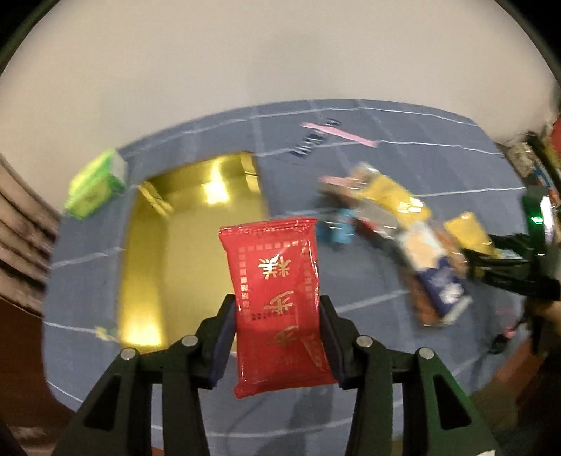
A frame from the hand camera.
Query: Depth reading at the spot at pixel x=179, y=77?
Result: roughly 31.3 centimeters
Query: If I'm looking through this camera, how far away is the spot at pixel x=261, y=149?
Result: roughly 33.3 centimeters
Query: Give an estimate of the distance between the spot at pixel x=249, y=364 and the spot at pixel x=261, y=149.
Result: roughly 31.7 centimeters
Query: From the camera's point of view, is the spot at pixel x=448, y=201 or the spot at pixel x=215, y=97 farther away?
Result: the spot at pixel x=215, y=97
